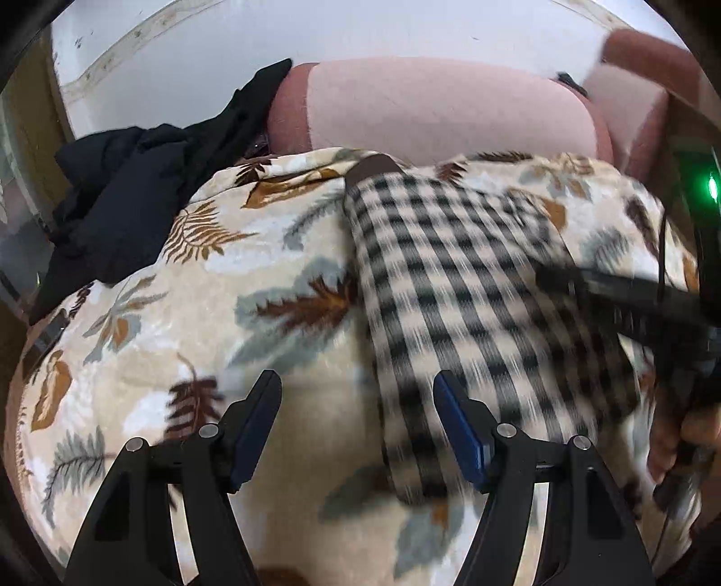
distance from the point at x=289, y=262 to the black garment at x=135, y=189?
=> 29.2 cm
Using depth, how far is the pink backrest at x=433, y=108 from the point at x=422, y=243?
=> 37.5 cm
Determine the distance from the leaf-patterned blanket at x=253, y=271 to the folded black-and-cream checked garment at x=455, y=289.
=> 22.6 cm
Tell me the distance from the camera to the folded black-and-cream checked garment at x=455, y=289.
=> 18.1 cm
Which is the more faraway one, the leaf-patterned blanket at x=253, y=271 or the pink backrest at x=433, y=108?
=> the pink backrest
